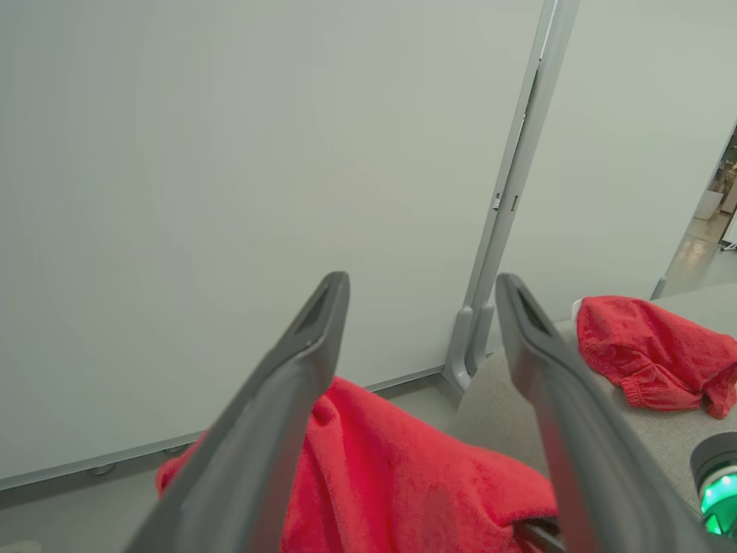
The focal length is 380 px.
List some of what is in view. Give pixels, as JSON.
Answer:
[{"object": "garment", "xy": [396, 476]}]

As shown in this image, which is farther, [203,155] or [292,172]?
[292,172]

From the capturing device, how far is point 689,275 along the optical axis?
2.53m

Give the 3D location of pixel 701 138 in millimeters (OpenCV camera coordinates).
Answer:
(1027, -426, 1001)

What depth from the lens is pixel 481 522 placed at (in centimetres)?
12.9

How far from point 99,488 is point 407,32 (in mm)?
827

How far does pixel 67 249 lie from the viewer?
454 millimetres

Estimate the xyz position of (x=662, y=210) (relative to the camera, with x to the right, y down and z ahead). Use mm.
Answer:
(946, -211, 1080)

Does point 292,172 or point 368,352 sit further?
point 368,352

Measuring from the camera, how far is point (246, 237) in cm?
54.2

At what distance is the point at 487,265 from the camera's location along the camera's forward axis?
0.82 m

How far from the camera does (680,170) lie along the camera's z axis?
3.355 ft

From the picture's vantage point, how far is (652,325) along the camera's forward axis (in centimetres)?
43.5

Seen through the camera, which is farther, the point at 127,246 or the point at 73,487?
the point at 73,487

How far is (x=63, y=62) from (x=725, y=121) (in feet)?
5.28

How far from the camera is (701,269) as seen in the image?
8.832ft

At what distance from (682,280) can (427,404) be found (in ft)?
8.65

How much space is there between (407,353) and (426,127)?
1.540 feet
